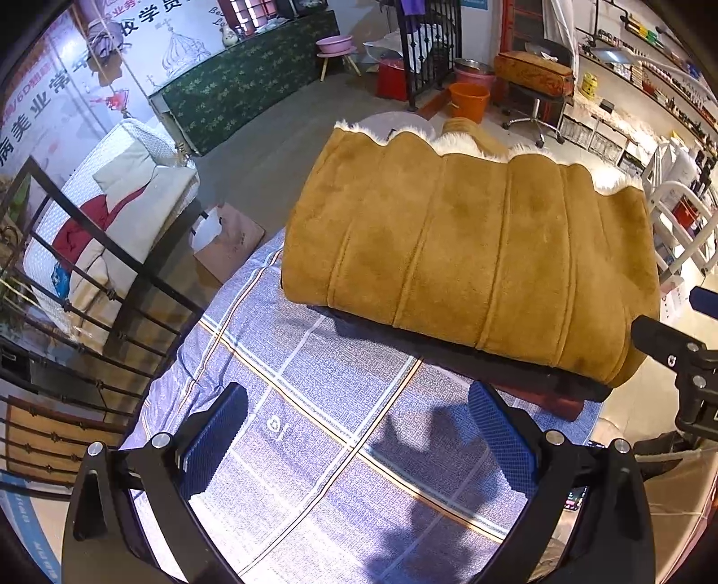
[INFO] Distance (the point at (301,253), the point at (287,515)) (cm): 38.2
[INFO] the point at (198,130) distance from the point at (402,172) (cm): 219.8
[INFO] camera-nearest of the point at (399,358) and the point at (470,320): point at (470,320)
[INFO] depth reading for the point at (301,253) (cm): 25.6
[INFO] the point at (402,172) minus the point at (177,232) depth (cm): -112.1
